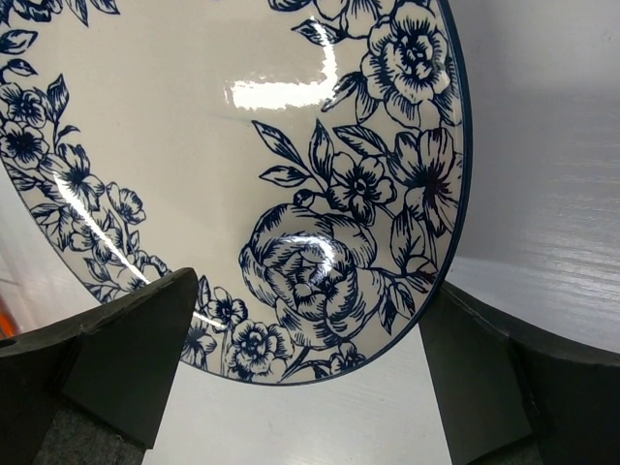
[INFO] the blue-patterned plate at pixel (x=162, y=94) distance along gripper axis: 7.7cm
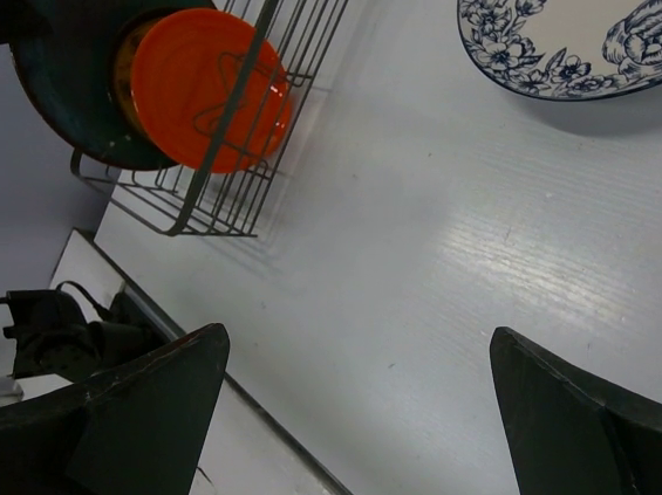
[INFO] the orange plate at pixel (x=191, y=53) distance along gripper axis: 35.3cm
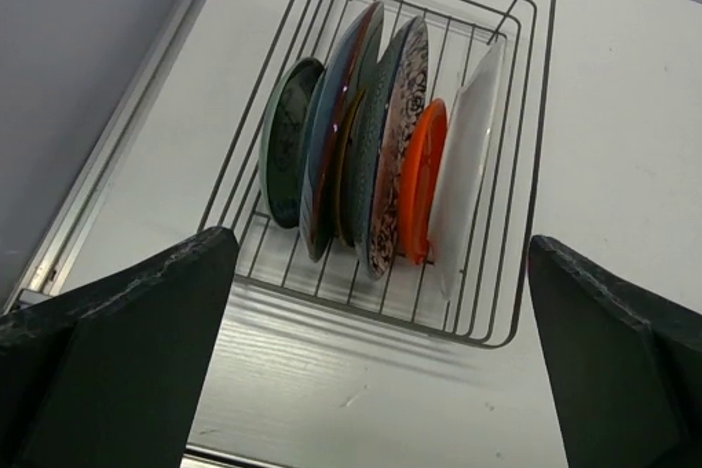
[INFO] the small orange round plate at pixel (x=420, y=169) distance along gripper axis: 19.4cm
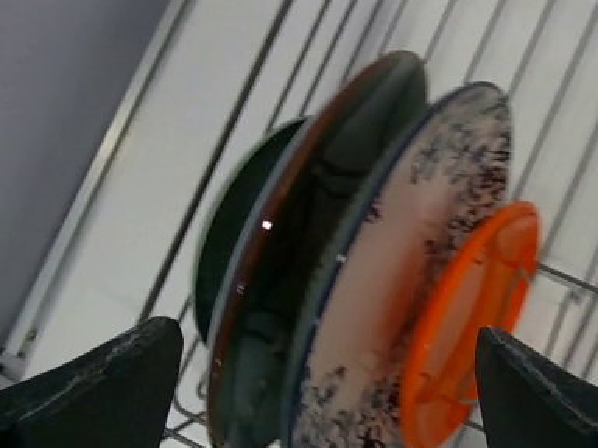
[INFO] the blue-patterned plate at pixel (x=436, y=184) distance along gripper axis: 14.4cm
